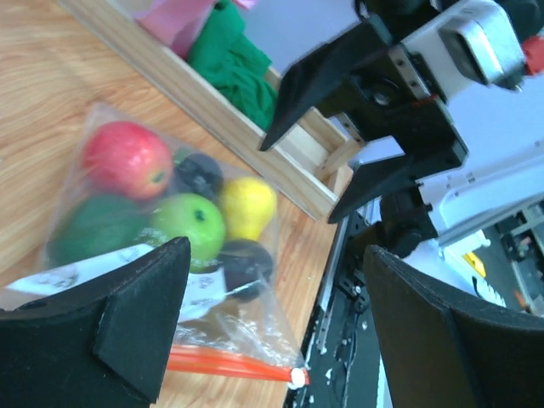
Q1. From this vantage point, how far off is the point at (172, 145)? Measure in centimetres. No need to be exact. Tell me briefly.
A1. Roughly 34 cm.

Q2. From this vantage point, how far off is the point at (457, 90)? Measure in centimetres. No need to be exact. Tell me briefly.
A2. Roughly 24 cm.

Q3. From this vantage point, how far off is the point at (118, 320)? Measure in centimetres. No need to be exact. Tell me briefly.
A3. Roughly 8 cm.

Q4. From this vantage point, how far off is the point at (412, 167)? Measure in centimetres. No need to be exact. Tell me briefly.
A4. Roughly 28 cm.

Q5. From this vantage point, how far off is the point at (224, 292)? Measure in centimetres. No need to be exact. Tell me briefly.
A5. Roughly 25 cm.

